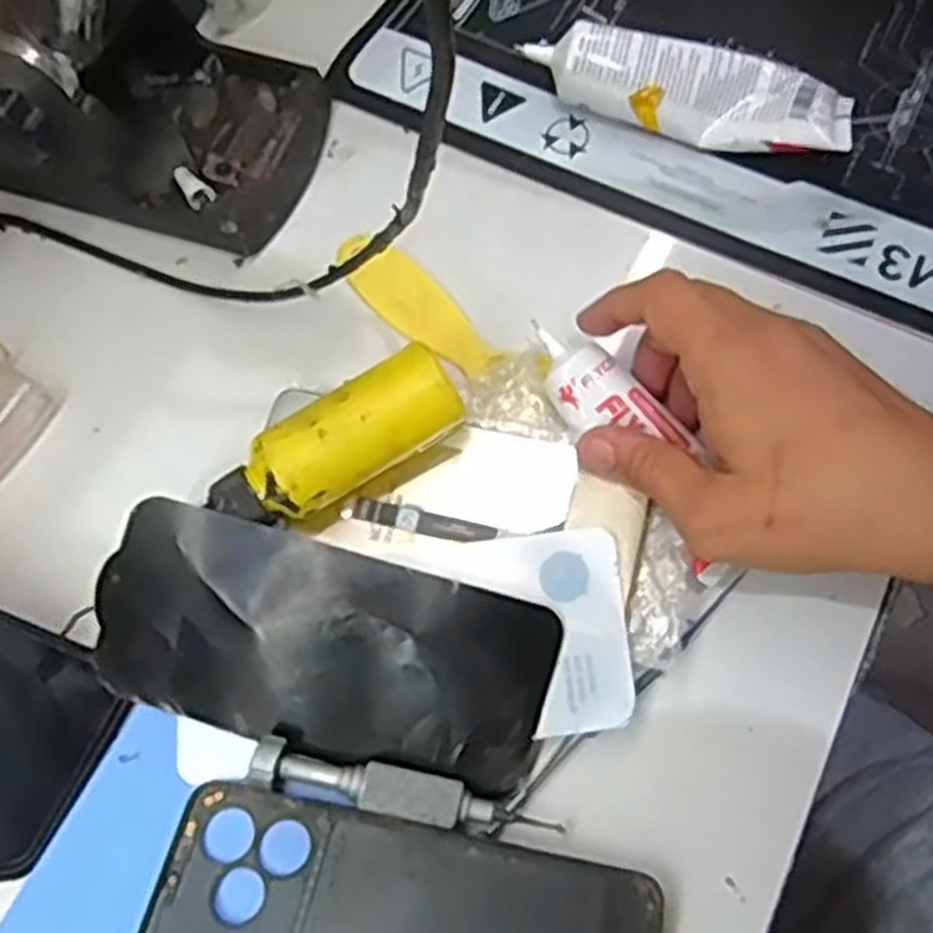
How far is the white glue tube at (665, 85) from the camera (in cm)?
45.8
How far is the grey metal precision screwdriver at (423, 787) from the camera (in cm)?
33.2
